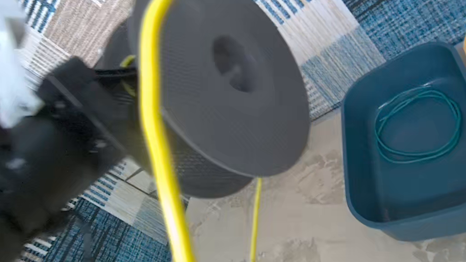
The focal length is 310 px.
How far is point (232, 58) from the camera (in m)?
0.284
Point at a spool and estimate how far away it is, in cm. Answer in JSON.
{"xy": [222, 80], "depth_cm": 25.6}
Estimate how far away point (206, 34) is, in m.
0.263
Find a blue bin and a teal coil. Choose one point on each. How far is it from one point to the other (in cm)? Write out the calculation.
Blue bin: at (422, 203), depth ≈ 37.7 cm
Teal coil: at (417, 122), depth ≈ 44.8 cm
Offset in the image plane ≈ 9.8 cm
Depth offset = 44.8 - 37.7 = 7.1 cm
Total distance = √(offset in the image plane² + depth offset²) = √(9.8² + 7.1²) = 12.1 cm
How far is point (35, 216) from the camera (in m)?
0.165
